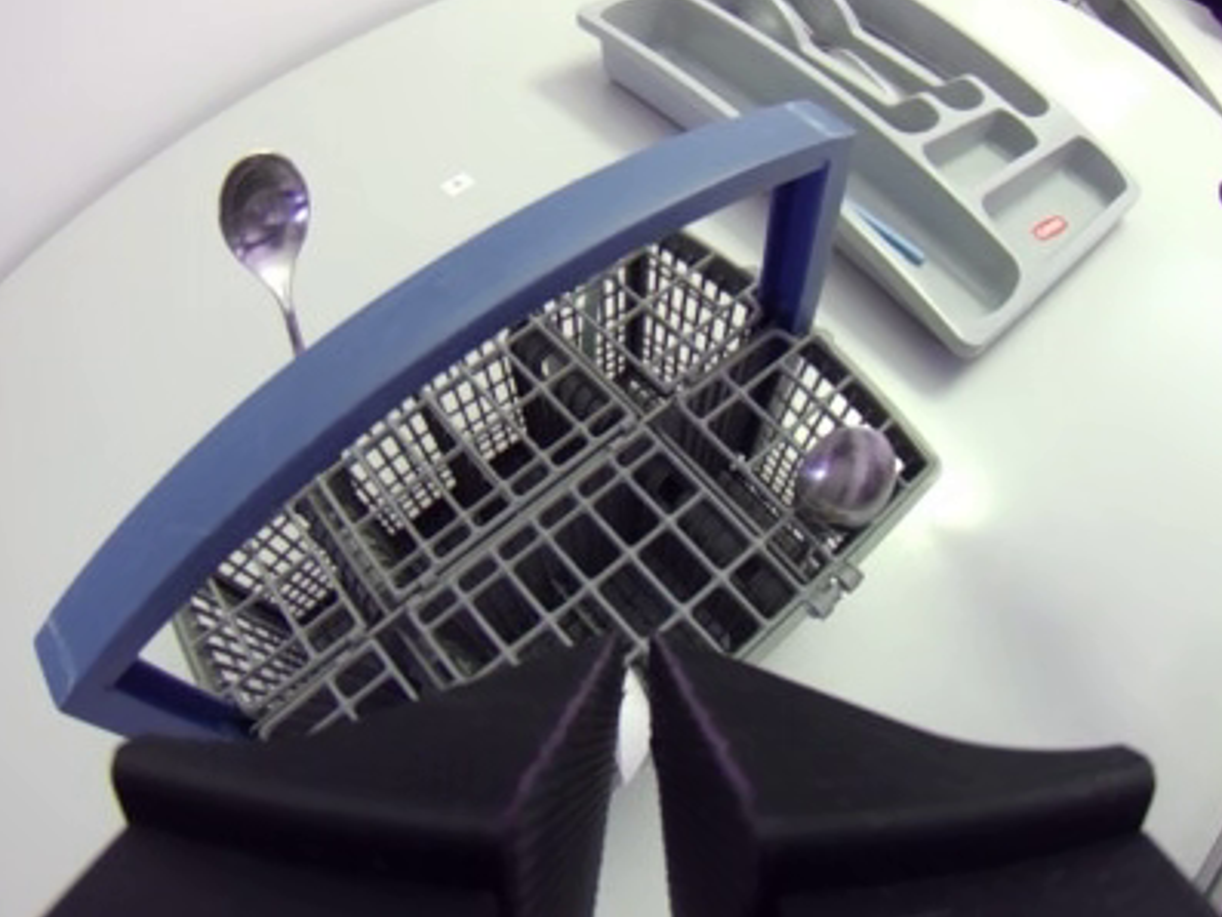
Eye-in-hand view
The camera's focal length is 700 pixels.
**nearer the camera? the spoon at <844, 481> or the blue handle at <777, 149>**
Looks like the blue handle.

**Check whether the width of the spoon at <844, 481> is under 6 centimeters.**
Yes.

